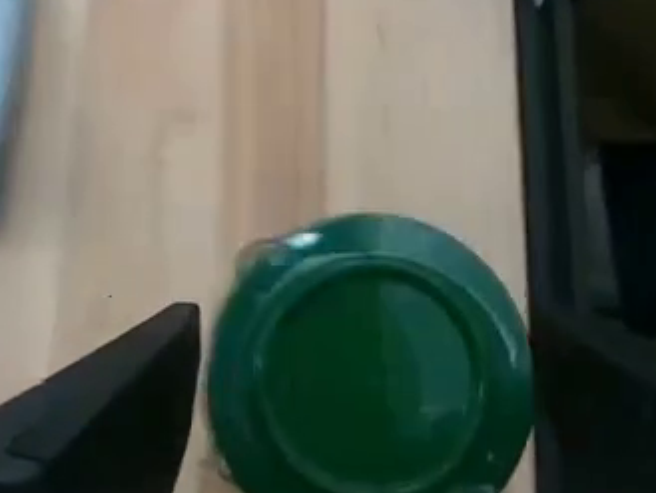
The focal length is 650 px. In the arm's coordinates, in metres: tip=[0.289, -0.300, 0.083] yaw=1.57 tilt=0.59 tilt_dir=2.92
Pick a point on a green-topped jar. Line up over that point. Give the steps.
Green-topped jar: at (367, 380)
Where the gripper would land: (368, 328)
Offset right in the image: about -0.005 m
Offset up in the image: about -0.008 m
Image right, in the arm's axes = (cos(yaw), sin(yaw)) = (cos(1.57), sin(1.57)) = (0.001, 1.000)
Image up, in the arm's axes = (-sin(yaw), cos(yaw)) = (-1.000, 0.001)
Move = offset right * image right + offset up * image up = -0.005 * (0.001, 1.000) + (-0.008) * (-1.000, 0.001) = (0.008, -0.005) m
Goal = tip + move = (0.289, -0.300) + (0.008, -0.005) = (0.297, -0.305) m
Distance to move = sqrt(0.008^2 + (-0.005)^2) = 0.009 m
Lined up already (within 0.02 m)? 0.009 < 0.02, so yes
